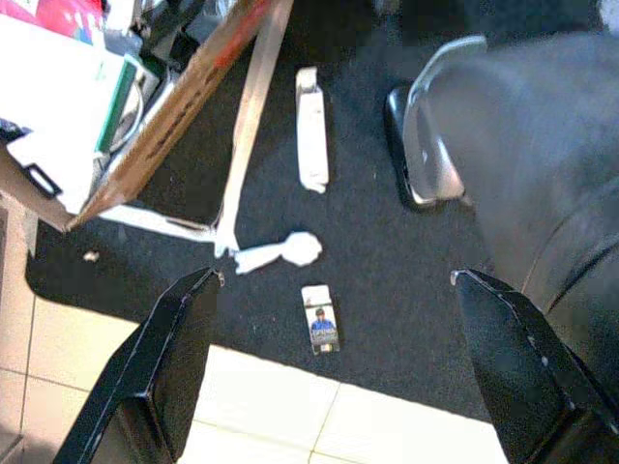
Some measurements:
Prompt: Give an estimate of the distance between the spot at (380,155) and the white packet at (309,129). (in inches)
Response: 4.7 inches

Prompt: Work out how far the white packet at (309,129) is from the camera's viewpoint. (in inches)
Response: 22.0 inches

Prompt: does the crumpled white scrap at (281,253) exceed 47 inches in distance from the camera
Response: no

Prompt: Find how much deeper the small card at (319,332) is than the spot at (526,408) in this image. (in inches)
Response: 23.1 inches

